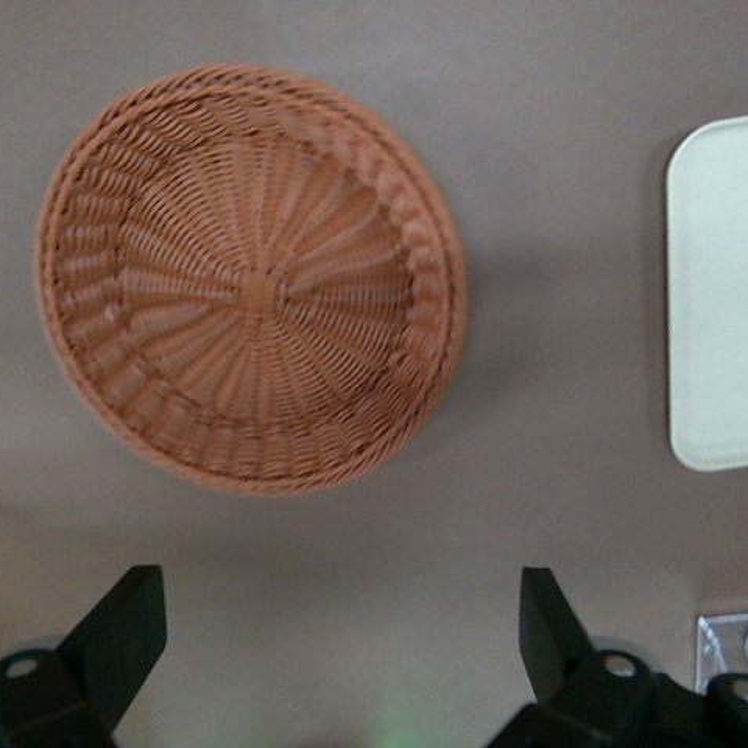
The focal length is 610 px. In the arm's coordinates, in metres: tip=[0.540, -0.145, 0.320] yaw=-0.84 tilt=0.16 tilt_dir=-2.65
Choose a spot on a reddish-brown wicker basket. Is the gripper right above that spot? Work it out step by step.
Reddish-brown wicker basket: at (254, 287)
Where the gripper would land: (388, 324)
Gap right in the picture ≈ -0.099 m
Gap up in the picture ≈ 0.028 m
Picture right, in the arm's axes = (cos(yaw), sin(yaw)) = (cos(-0.84), sin(-0.84)) = (0.667, -0.745)
Picture up, in the arm's axes = (-sin(yaw), cos(yaw)) = (0.745, 0.667)
Move = gap right × picture right + gap up × picture up = -0.099 × (0.667, -0.745) + 0.028 × (0.745, 0.667) = (-0.045, 0.092) m
Goal = tip + move = (0.540, -0.145) + (-0.045, 0.092) = (0.495, -0.053) m
Distance to move = √((-0.045)² + 0.092²) = 0.102 m
Lined up (within 0.02 m)? 0.102 ≥ 0.02, so no
